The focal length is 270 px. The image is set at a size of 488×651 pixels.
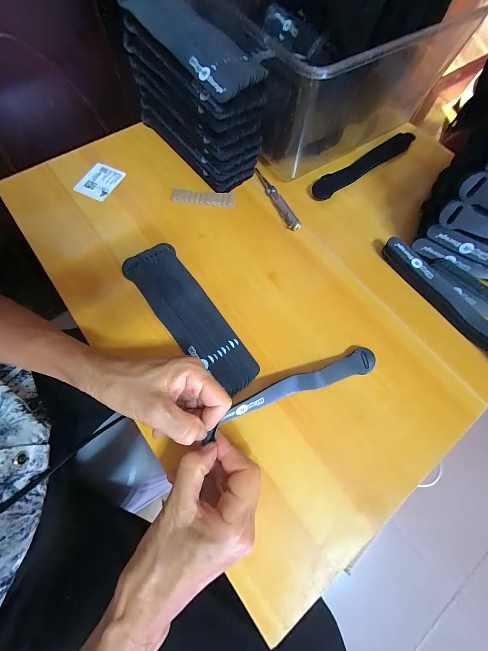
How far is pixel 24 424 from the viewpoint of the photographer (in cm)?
26.2

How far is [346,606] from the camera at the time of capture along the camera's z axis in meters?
0.654

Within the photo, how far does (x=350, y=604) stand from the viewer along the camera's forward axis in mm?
653

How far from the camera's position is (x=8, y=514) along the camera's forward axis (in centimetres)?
22.7

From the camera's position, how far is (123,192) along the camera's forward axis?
38.1 centimetres

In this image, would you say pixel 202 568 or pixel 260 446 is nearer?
pixel 202 568

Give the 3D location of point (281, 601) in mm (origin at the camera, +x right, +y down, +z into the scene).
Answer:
(31, 224, 216)

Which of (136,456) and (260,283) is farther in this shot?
(136,456)

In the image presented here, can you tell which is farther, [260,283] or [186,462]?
[260,283]

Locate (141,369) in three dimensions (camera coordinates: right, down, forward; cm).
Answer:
(-8.4, 3.6, 21.7)

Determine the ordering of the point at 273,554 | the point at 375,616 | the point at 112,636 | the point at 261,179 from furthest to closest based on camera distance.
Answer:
the point at 375,616, the point at 261,179, the point at 273,554, the point at 112,636

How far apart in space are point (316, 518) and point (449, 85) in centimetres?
252.8

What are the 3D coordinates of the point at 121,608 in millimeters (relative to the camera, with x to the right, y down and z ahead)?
(-77, 178, 167)

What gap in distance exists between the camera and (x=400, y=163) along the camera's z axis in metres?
0.406

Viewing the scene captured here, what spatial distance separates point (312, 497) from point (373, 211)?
362 mm

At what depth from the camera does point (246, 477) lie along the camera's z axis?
0.664ft

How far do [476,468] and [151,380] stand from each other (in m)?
0.840

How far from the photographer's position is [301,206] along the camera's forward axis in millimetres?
371

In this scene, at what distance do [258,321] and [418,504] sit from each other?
735 mm

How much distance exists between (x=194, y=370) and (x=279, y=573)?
0.605ft

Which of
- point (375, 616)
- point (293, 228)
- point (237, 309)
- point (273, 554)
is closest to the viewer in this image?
point (273, 554)

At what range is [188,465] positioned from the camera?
199 mm

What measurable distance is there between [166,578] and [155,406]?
0.350 feet
